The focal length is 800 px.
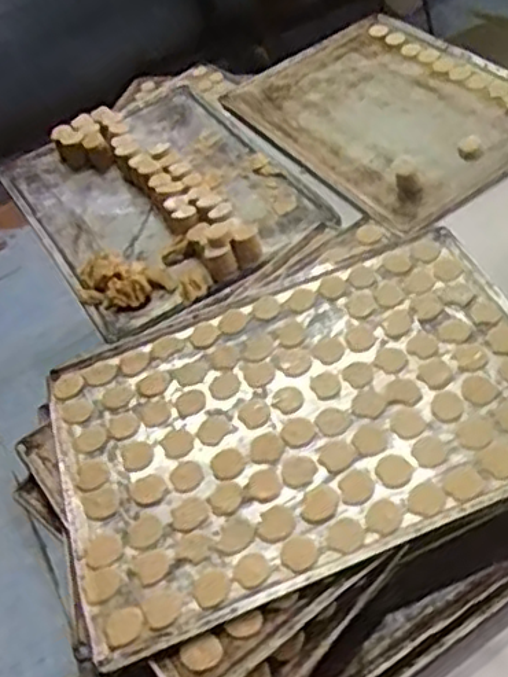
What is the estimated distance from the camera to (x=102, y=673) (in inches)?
24.65

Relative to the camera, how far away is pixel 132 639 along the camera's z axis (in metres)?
0.639

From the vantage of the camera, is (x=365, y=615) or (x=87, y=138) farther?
(x=87, y=138)

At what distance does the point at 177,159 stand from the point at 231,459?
535 millimetres

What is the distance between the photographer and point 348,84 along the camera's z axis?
4.039 feet

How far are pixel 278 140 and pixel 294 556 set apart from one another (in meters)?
0.642

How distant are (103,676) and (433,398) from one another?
35.4 cm

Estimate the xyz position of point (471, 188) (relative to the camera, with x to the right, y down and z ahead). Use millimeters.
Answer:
(281, -193, 1012)

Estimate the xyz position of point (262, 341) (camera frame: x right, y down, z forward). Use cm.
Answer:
(0.9, 0.2, 82.4)

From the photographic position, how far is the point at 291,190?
42.06 inches

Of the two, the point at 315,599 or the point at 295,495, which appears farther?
the point at 295,495

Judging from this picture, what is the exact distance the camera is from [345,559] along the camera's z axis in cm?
63.8

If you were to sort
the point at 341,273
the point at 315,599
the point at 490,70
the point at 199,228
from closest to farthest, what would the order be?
the point at 315,599, the point at 341,273, the point at 199,228, the point at 490,70

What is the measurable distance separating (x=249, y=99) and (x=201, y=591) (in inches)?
31.44

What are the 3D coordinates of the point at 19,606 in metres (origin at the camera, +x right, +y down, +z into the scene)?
(-0.464, 0.531, 1.679)

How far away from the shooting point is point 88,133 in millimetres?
1194

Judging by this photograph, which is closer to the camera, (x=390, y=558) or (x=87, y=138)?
(x=390, y=558)

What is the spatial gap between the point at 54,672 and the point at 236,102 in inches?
43.15

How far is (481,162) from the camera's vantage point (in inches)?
40.75

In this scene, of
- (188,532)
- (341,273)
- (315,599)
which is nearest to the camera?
(315,599)

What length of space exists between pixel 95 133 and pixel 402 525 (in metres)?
0.797

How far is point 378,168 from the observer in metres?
1.055

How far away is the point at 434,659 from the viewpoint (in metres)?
0.629
